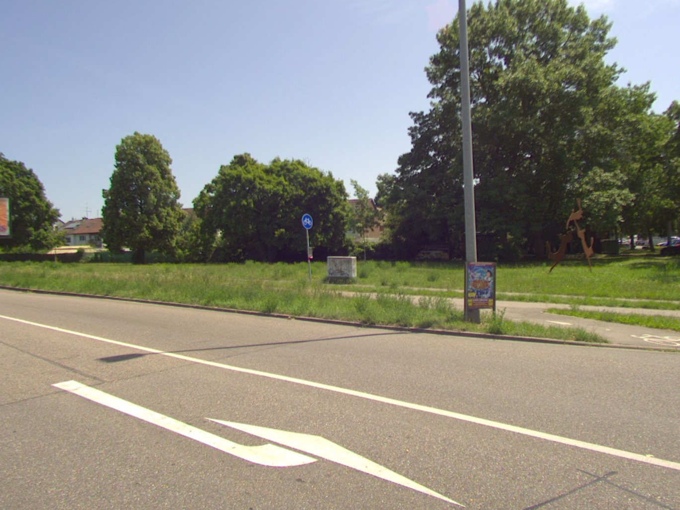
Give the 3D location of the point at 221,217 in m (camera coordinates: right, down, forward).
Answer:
(-11.02, -3.38, 46.09)

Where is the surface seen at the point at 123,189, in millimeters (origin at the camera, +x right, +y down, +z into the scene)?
(-24409, -7178, 55440)

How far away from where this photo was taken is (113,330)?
1016 centimetres

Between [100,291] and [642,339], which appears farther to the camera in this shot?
[100,291]

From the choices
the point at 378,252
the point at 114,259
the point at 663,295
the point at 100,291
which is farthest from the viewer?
the point at 114,259

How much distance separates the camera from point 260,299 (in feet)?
46.5

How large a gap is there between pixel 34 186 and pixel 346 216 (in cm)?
4569

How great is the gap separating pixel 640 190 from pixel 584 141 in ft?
18.6

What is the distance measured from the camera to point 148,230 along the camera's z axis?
179 feet

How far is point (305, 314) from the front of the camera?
11.4m

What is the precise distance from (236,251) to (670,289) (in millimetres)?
50033

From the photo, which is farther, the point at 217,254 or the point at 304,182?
the point at 217,254

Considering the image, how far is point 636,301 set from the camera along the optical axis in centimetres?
1436

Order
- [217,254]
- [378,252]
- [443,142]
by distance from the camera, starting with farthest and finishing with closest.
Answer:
[217,254], [378,252], [443,142]

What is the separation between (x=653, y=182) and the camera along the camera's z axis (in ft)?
129

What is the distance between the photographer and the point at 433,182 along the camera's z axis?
39289 millimetres

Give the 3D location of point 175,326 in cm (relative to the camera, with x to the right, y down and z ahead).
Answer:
(-350, 149, 1057)

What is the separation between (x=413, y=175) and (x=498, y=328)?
121 ft

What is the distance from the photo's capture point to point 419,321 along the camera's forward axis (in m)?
9.60

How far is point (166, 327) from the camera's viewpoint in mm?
10448

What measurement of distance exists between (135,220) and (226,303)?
4646 cm

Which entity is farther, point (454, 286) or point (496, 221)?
point (496, 221)

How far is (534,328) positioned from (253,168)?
41288mm
